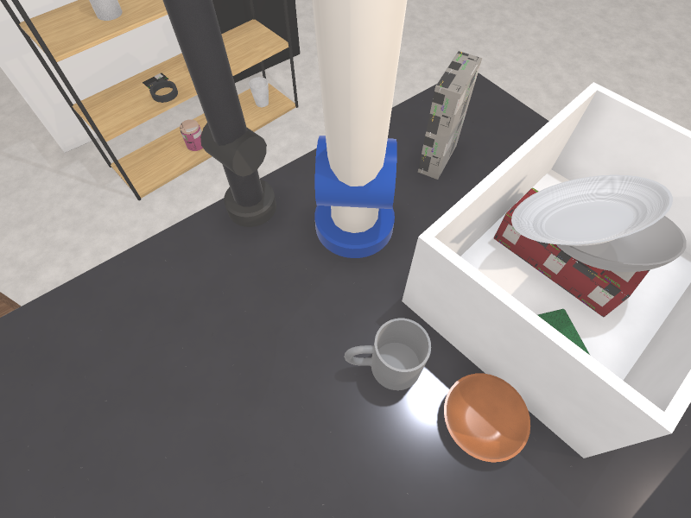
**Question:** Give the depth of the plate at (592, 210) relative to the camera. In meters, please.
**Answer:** 0.558

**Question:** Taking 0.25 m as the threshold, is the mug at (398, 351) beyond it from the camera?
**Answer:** yes

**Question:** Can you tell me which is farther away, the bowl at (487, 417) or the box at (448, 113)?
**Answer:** box

